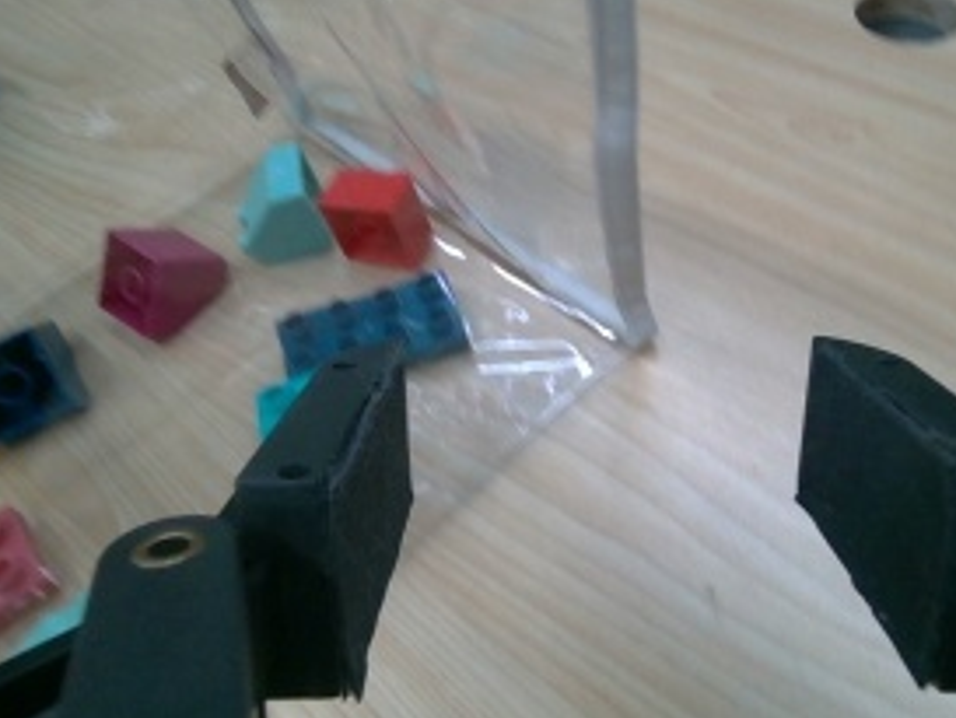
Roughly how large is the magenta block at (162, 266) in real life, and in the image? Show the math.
Real span ≈ 3.8 cm
Edges: (127, 320), (183, 236)
Span in the image = √((183 − 127)² + (320 − 236)²) = 101 px
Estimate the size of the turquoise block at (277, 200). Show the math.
Real span ≈ 4.1 cm
Edges: (266, 151), (290, 257)
Span in the image = √((290 − 266)² + (257 − 151)²) = 109 px
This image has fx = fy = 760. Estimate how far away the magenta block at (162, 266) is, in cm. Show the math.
Distance = focal length × real span / span in the image = 760 × 3.8 / 101 = 28.6 cm
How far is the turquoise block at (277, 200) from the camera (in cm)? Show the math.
Distance = focal length × real span / span in the image = 760 × 4.1 / 109 = 28.6 cm
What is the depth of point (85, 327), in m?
0.297
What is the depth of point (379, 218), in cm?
27.4
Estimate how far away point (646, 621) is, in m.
0.214
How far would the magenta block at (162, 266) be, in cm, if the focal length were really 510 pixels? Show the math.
Distance = focal length × real span / span in the image = 510 × 3.8 / 101 = 19.2 cm
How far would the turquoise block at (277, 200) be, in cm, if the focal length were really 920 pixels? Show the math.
Distance = focal length × real span / span in the image = 920 × 4.1 / 109 = 34.6 cm
